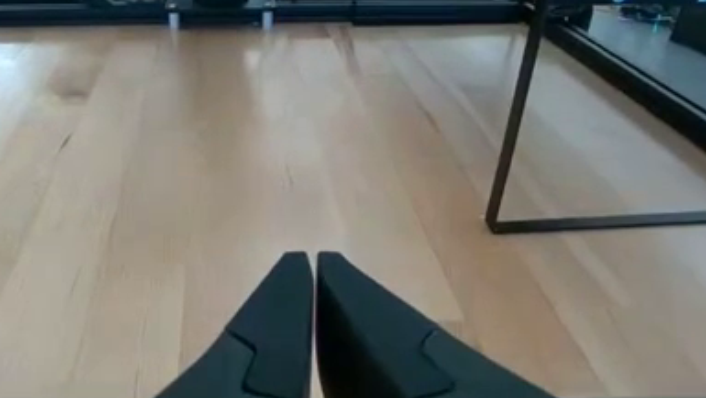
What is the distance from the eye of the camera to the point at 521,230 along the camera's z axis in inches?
14.61

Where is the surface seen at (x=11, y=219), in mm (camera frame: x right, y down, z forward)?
(-210, 13, 336)

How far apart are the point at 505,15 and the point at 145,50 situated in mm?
427

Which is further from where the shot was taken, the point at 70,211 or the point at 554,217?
the point at 554,217

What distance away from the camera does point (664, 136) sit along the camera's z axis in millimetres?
494

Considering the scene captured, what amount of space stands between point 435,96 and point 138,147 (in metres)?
0.263

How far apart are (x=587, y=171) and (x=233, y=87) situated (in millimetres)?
295

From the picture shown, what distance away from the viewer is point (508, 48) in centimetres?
64.8

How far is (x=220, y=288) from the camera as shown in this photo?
12.03 inches

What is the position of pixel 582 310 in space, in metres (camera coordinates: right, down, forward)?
(0.114, 0.056, 0.319)

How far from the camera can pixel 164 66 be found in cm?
55.1

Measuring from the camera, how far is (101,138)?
1.399 feet

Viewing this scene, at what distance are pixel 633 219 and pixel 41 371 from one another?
1.140ft

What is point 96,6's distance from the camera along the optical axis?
2.088 ft

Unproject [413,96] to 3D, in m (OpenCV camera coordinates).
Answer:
(0.051, -0.091, 0.529)

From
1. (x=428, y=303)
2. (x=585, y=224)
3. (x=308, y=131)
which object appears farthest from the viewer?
(x=308, y=131)

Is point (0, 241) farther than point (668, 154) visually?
No

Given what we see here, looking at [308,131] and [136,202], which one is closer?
[136,202]

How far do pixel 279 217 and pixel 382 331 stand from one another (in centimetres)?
29.0

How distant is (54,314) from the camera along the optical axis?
0.277 meters

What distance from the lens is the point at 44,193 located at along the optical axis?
0.361m

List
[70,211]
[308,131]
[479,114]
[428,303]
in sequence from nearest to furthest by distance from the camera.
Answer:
[428,303], [70,211], [308,131], [479,114]
